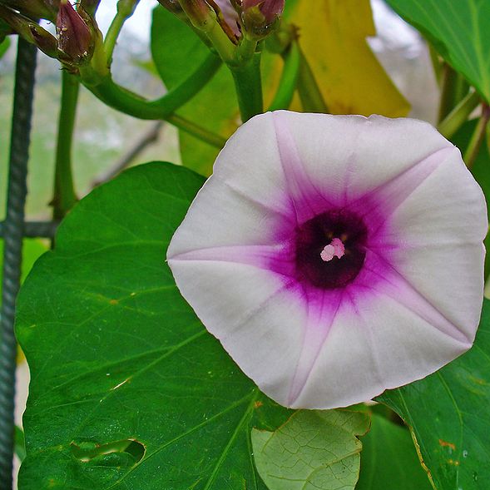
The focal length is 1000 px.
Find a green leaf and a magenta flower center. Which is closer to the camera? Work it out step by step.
Green leaf: at (207, 101), depth ≈ 22.4 cm
Magenta flower center: at (331, 249), depth ≈ 17.0 cm
Compare the depths: 17.0 < 22.4
Closer: magenta flower center
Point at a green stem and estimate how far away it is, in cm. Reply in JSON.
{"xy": [66, 147], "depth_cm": 21.2}
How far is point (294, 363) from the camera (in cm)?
15.3
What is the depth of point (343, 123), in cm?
15.6
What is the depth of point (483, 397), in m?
0.178
